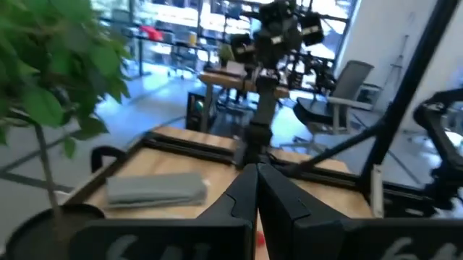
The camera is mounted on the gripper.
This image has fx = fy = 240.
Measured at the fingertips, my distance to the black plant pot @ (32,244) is 40.2 cm.
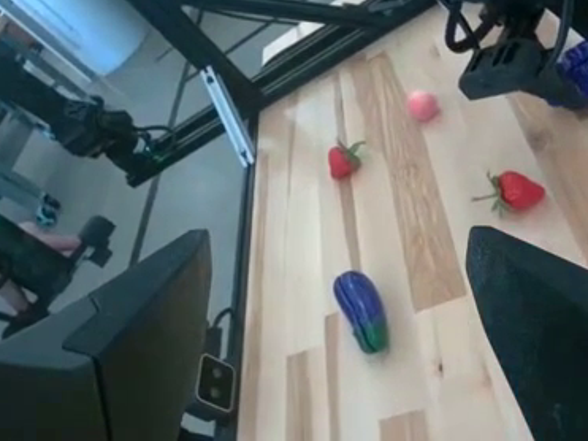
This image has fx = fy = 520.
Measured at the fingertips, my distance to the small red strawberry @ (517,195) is 33.3 cm.
